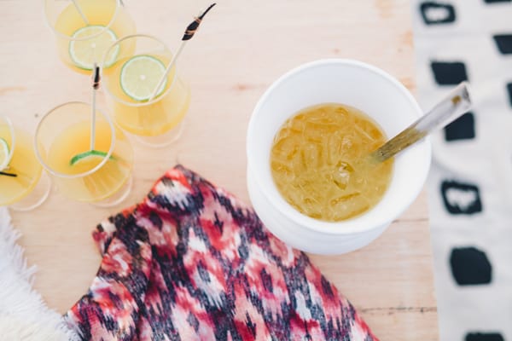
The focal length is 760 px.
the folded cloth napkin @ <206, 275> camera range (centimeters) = 88.7
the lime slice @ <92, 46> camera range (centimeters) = 87.9
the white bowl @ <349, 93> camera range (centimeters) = 77.4
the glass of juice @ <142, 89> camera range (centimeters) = 85.4
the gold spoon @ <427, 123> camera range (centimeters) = 67.2
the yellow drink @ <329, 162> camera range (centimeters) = 78.1
